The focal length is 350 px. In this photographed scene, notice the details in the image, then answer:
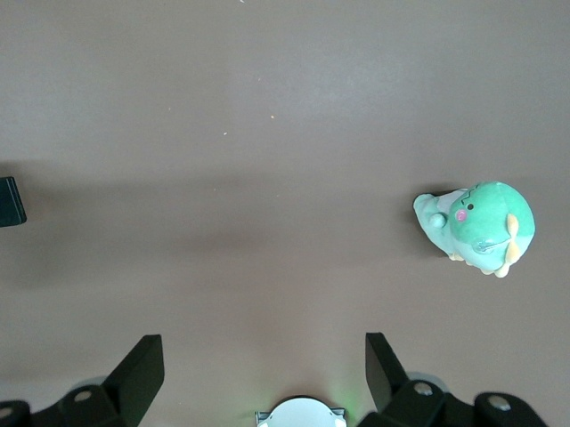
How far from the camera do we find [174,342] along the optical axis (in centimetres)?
67.6

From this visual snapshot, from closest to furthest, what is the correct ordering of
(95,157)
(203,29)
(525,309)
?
(203,29) → (95,157) → (525,309)

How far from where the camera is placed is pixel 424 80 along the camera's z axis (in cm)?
55.7

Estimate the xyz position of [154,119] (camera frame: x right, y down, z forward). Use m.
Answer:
(-0.219, -0.158, 0.567)

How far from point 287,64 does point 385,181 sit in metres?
0.25

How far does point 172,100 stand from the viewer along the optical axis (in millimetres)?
560

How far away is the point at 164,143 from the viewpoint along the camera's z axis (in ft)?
1.90

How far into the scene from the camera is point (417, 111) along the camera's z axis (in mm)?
570

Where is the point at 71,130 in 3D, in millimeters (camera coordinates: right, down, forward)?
(-359, -141, 569)

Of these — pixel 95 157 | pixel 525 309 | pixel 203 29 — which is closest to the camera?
pixel 203 29

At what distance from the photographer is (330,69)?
1.810ft

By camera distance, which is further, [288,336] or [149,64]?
[288,336]

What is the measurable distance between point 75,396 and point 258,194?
1.673 ft

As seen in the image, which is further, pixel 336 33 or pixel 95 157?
pixel 95 157

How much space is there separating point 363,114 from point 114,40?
1.357ft

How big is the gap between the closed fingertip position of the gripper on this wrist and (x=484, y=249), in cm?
39.3

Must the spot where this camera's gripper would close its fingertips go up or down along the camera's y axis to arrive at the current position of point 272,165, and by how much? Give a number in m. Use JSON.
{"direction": "up", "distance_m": 0.145}

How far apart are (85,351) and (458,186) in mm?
775

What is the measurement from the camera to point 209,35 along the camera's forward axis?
0.54 meters

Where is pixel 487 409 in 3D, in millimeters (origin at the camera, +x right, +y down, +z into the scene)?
(54, 53, 93)

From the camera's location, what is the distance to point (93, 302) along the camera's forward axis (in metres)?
0.65

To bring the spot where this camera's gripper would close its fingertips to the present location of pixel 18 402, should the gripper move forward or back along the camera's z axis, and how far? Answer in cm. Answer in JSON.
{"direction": "back", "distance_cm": 6.3}

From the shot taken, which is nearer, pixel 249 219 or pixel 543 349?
pixel 249 219

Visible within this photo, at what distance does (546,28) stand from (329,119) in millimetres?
365

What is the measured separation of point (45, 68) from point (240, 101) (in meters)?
0.31

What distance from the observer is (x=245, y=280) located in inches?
25.36

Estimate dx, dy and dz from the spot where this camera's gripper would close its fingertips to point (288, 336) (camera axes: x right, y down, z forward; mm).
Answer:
(13, 180, 513)
